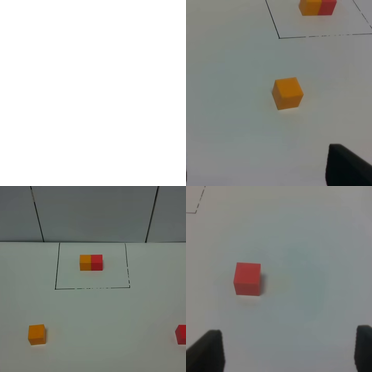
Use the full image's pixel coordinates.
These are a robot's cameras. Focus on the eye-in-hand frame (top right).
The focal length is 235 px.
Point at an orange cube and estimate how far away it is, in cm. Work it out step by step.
Location: (288, 93)
Opposite edges: (285, 78), (290, 108)
Apparent span = √((290 − 285)² + (108 − 78)²) = 30 px
Real span ≈ 4.3 cm
Depth = focal length × real span / apparent span = 235 × 4.3 / 30 = 33.7 cm
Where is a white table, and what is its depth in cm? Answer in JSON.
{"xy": [203, 77], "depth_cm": 37.8}
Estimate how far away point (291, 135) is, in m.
0.31
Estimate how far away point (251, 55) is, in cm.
42.0
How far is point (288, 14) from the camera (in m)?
0.51
